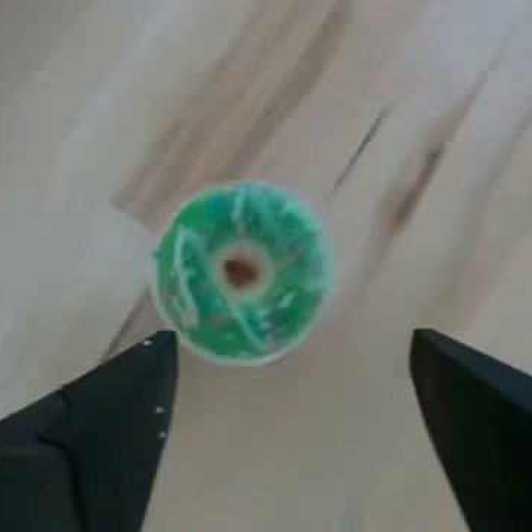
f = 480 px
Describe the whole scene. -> A round donut with green icing and light drizzled lines lies on a pale wooden surface with darker grain marks. Two dark gripper fingers reach in from the bottom corners, and the donut is not between their tips yet. The picture is a little blurry.
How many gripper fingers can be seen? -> Two fingers
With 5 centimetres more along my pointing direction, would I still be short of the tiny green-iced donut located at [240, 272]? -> no
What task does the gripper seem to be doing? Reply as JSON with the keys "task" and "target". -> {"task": "approaching an object, probably to pick it up", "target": "green donut"}
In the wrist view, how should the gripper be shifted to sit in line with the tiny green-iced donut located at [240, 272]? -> 1.4 centimetres to the left and 1.1 centimetres up
